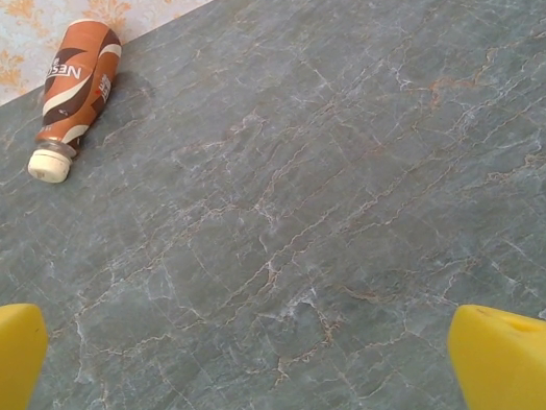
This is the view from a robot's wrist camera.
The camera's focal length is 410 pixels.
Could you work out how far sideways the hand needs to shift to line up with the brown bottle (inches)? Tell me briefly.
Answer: Around 6.1 inches to the left.
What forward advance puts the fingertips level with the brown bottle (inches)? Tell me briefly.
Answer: Roughly 11.8 inches.
